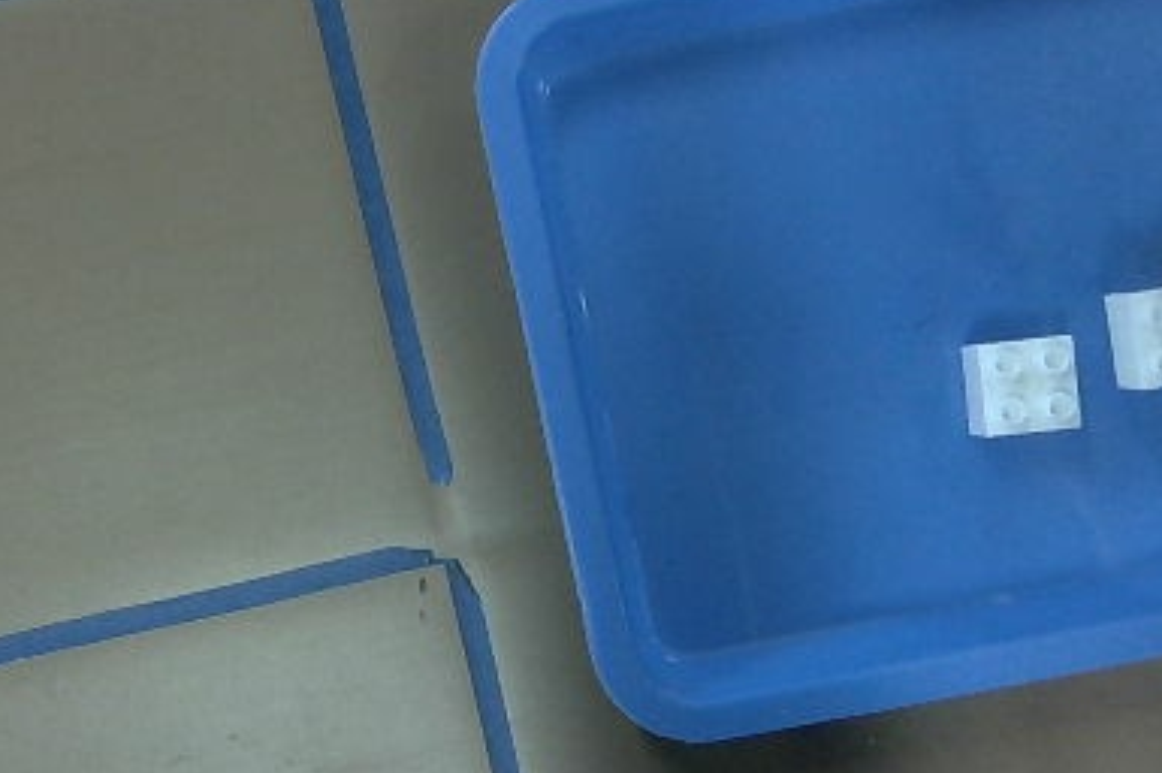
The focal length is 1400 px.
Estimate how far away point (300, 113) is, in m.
0.52
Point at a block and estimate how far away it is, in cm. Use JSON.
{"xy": [1018, 384], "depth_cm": 47.9}
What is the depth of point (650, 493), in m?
0.51
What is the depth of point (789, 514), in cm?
50.6
